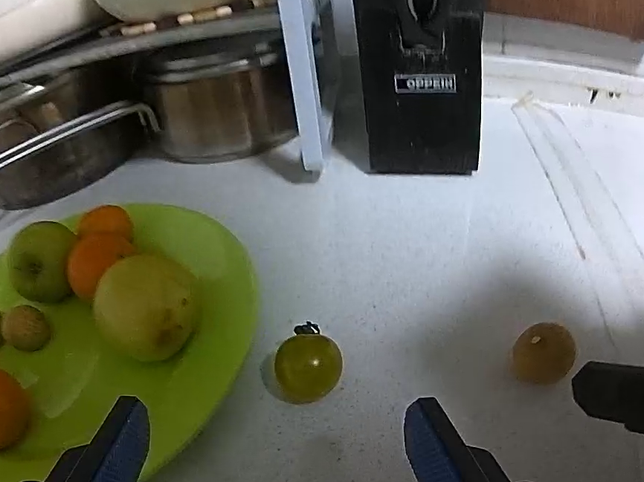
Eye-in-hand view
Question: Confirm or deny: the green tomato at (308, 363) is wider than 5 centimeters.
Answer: no

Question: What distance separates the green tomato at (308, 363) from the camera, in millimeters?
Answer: 180 millimeters

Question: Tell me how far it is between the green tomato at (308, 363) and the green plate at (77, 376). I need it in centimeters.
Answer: 11.9 centimeters

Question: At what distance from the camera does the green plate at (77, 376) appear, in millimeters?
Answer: 213 millimeters

